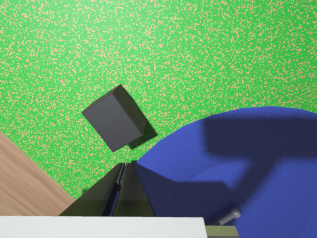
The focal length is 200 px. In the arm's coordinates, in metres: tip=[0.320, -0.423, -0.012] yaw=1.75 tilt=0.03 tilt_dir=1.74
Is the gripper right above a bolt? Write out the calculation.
Bolt: pixel (227, 216)
Going straight down, the gripper lands at: (129, 153)
Error right in the image ≈ 0.087 m
Error up in the image ≈ -0.064 m
Image right, in the arm's axes = (cos(yaw), sin(yaw)) = (cos(1.75), sin(1.75)) = (-0.178, 0.984)
Image up, in the arm's axes = (-sin(yaw), cos(yaw)) = (-0.984, -0.178)
Move = error right × image right + error up × image up = 0.087 × (-0.178, 0.984) + (-0.064) × (-0.984, -0.178) = (0.047, 0.097) m
New position = tip + move = (0.320, -0.423) + (0.047, 0.097) = (0.367, -0.326) m
Distance to move = √(0.047² + 0.097²) = 0.108 m
Lined up (within 0.02 m)? 0.108 ≥ 0.02, so no
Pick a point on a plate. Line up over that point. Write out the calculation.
Plate: pixel (239, 172)
Going straight down, the gripper lands at: (129, 153)
Error right in the image ≈ 0.095 m
Error up in the image ≈ -0.018 m
Image right, in the arm's axes = (cos(yaw), sin(yaw)) = (cos(1.75), sin(1.75)) = (-0.178, 0.984)
Image up, in the arm's axes = (-sin(yaw), cos(yaw)) = (-0.984, -0.178)
Move = error right × image right + error up × image up = 0.095 × (-0.178, 0.984) + (-0.018) × (-0.984, -0.178) = (0.001, 0.097) m
New position = tip + move = (0.320, -0.423) + (0.001, 0.097) = (0.321, -0.326) m
Distance to move = √(0.001² + 0.097²) = 0.097 m
Lined up before the move (within 0.02 m)? 0.097 ≥ 0.02, so no
